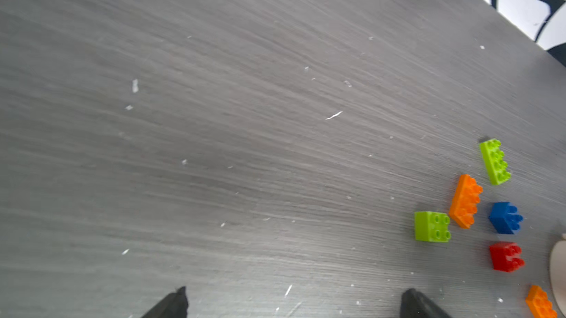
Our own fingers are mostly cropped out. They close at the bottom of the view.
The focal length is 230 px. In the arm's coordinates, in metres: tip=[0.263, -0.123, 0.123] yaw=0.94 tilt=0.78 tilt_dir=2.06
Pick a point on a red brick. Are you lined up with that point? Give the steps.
Red brick: pixel (507, 256)
Going straight down, the gripper lands at: (236, 268)
Error right in the image ≈ 0.361 m
Error up in the image ≈ -0.004 m
Image right, in the arm's axes = (cos(yaw), sin(yaw)) = (cos(0.94), sin(0.94)) = (0.590, 0.808)
Image up, in the arm's axes = (-sin(yaw), cos(yaw)) = (-0.808, 0.590)
Move = error right × image right + error up × image up = 0.361 × (0.590, 0.808) + (-0.004) × (-0.808, 0.590) = (0.216, 0.289) m
New position = tip + move = (0.263, -0.123) + (0.216, 0.289) = (0.479, 0.166) m
Distance to move = √(0.216² + 0.289²) = 0.361 m
Lined up (within 0.02 m)? 0.361 ≥ 0.02, so no
